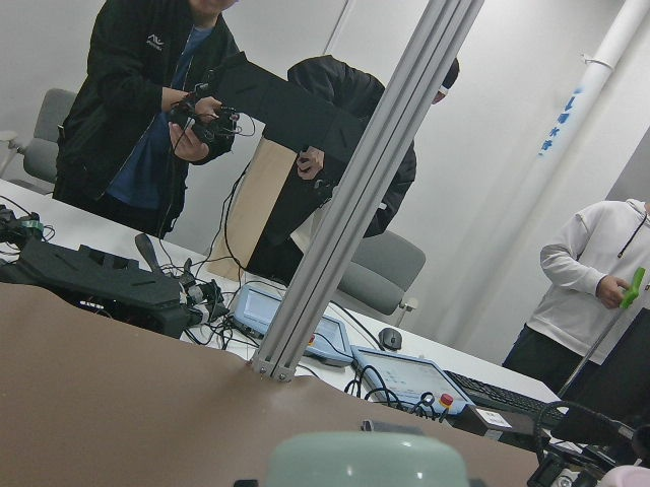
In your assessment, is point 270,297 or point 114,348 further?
point 270,297

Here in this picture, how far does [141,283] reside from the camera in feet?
2.58

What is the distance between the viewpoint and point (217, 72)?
1.13m

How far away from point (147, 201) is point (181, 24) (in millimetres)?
572

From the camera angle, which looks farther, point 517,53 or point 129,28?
point 517,53

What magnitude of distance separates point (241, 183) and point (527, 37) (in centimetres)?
196.4

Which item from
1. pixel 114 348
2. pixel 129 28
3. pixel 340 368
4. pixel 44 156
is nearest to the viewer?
pixel 114 348

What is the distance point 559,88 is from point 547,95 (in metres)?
0.07

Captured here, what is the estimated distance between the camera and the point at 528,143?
8.610 ft

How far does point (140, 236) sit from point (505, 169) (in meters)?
2.17

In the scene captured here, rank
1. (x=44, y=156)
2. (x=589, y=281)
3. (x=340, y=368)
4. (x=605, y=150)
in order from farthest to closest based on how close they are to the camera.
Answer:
(x=605, y=150), (x=44, y=156), (x=589, y=281), (x=340, y=368)

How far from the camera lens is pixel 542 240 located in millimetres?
2419

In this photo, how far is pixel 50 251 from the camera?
0.75 meters

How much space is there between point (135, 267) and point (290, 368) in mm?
333

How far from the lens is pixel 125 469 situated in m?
0.46

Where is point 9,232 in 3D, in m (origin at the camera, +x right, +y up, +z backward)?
(-0.533, 0.023, -0.794)

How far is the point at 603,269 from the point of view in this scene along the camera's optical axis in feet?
6.05

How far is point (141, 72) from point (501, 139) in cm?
193.9

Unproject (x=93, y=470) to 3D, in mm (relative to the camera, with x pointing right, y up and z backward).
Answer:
(-218, -212, -444)

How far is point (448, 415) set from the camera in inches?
42.90

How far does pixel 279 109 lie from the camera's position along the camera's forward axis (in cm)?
118.6

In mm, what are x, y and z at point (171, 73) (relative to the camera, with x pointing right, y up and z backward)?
(-459, 514, -1403)

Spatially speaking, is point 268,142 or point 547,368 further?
point 547,368
